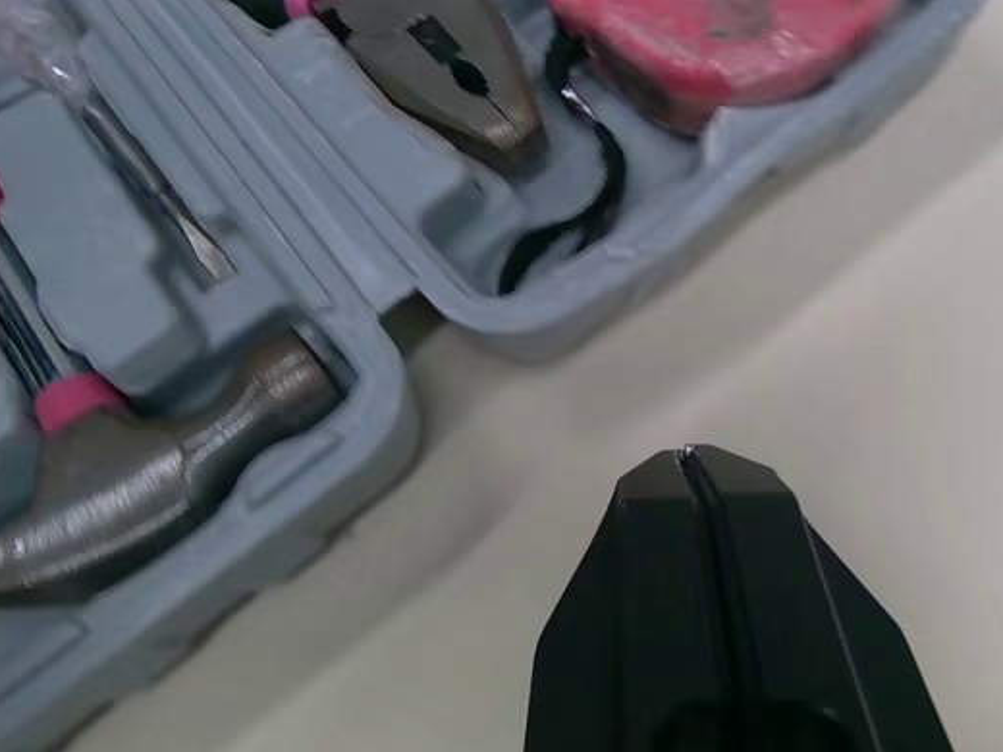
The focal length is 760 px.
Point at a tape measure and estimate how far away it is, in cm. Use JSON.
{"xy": [699, 24], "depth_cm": 13.0}
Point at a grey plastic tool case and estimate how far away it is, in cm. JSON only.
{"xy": [344, 211], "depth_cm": 12.8}
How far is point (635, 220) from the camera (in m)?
0.12
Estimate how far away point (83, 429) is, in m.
0.12
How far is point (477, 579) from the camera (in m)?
0.12
